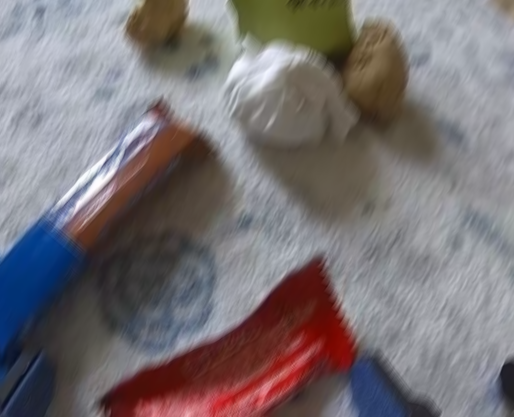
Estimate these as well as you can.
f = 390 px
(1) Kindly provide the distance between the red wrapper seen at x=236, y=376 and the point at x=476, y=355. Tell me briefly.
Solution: Roughly 0.091 metres.
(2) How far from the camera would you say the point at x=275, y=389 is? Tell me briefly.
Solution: Somewhere near 0.102 metres.
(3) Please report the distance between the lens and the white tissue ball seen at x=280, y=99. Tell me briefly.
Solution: Somewhere near 0.129 metres.
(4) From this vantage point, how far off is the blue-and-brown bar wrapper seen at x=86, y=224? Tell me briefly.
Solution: Looks like 0.112 metres.
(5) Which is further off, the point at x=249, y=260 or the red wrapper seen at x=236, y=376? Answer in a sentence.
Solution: The point at x=249, y=260 is deeper.
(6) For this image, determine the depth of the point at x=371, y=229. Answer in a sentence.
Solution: It's about 0.140 metres away.
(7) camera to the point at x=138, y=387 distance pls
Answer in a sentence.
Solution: The camera is 0.098 metres from the point at x=138, y=387.
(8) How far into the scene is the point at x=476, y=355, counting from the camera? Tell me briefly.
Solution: Close to 0.124 metres.
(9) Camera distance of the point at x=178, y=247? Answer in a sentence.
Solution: Its depth is about 0.127 metres.
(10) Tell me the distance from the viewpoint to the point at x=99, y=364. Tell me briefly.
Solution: Roughly 0.106 metres from the viewpoint.
